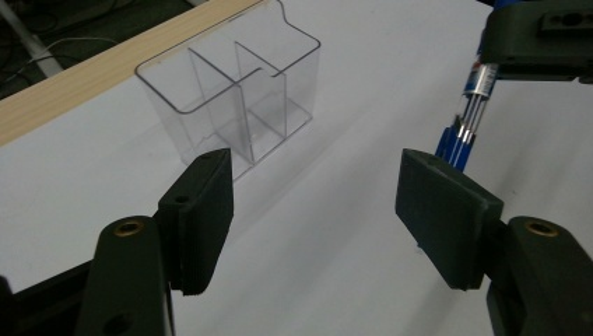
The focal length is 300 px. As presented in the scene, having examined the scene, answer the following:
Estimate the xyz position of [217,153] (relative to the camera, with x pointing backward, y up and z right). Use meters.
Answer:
(-0.100, 0.005, -0.026)

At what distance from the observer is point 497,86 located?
0.347 m

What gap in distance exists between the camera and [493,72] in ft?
0.448

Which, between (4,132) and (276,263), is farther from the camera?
(4,132)

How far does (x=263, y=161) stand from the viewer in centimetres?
28.4

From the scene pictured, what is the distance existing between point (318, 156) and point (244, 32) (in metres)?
0.125

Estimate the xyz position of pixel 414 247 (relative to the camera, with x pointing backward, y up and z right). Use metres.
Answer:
(-0.243, -0.063, 0.095)

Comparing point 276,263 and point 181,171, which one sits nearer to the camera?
point 276,263

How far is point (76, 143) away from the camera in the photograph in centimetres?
29.2

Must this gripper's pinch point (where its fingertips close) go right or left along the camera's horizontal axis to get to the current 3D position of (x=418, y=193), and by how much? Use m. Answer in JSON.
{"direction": "right", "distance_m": 0.028}

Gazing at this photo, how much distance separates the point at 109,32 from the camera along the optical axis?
1454 millimetres

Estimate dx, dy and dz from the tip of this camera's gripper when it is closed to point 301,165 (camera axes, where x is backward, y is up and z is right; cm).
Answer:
(-17.0, 0.4, -0.6)

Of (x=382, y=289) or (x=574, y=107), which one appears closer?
(x=382, y=289)

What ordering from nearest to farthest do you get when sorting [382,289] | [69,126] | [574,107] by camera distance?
[382,289], [69,126], [574,107]

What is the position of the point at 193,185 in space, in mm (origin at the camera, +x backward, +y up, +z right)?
(-82, -5, -28)

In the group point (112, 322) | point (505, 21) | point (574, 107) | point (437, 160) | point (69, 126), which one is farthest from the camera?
point (574, 107)

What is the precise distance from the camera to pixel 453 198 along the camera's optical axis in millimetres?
79

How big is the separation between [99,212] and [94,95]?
17.5cm

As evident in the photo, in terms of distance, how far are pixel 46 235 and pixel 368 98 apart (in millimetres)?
320

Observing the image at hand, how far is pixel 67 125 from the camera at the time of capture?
11.98 inches

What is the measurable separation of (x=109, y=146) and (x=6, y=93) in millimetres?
1406

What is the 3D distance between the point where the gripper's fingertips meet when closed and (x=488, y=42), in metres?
0.095

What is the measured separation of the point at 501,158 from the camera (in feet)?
0.957

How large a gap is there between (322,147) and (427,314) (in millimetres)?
162

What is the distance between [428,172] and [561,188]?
275 millimetres

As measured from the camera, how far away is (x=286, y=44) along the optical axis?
26.4cm

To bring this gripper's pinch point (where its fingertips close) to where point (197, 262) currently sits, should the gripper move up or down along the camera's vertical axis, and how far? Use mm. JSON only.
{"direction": "down", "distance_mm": 21}
